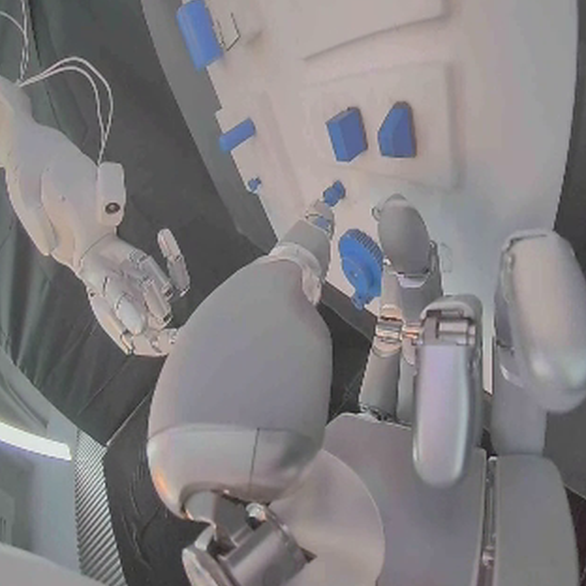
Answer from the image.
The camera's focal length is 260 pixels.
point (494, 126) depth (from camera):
7.6 centimetres
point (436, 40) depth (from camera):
7.6 centimetres
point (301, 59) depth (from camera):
15.3 centimetres
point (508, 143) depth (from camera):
7.5 centimetres
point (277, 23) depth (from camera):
15.0 centimetres
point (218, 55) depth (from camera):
24.7 centimetres
